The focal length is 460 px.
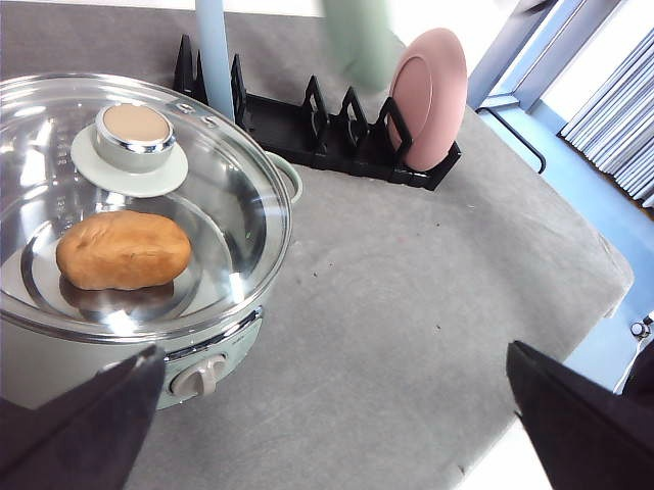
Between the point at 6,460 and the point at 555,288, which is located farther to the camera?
the point at 555,288

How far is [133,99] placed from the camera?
15.47 inches

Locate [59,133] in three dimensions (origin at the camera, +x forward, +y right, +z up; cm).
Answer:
(36.7, -22.0, 8.8)

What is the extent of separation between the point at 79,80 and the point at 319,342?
1.049ft

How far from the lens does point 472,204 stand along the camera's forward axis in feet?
2.58

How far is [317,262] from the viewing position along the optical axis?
21.88 inches

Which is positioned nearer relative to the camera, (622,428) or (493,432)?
(622,428)

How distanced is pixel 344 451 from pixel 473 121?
795 mm

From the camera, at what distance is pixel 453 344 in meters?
0.56

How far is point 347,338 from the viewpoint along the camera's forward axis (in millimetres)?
502

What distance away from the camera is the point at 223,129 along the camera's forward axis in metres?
0.41

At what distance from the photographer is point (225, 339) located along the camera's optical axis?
12.16 inches

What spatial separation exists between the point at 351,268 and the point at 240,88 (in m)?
0.28

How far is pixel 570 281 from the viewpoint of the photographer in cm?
76.3

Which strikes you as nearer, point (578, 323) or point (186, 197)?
point (186, 197)

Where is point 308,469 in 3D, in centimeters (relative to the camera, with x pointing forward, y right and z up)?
(39.8, -2.7, -19.2)

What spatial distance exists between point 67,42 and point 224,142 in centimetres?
37.8
